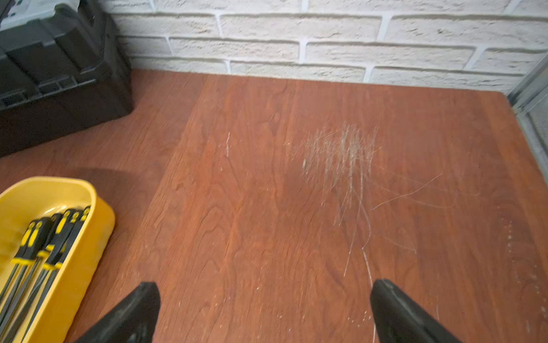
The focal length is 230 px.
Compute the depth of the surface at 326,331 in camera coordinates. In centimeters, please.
Looks like 26.9 centimeters.

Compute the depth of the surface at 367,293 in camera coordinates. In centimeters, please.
Looks like 28.7 centimeters.

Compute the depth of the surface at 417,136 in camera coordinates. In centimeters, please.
Looks like 40.4 centimeters.

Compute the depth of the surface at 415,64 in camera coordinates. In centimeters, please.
Looks like 44.0 centimeters.

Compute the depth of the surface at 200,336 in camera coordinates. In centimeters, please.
Looks like 27.0 centimeters.

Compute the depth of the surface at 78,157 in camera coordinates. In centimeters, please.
Looks like 41.7 centimeters.

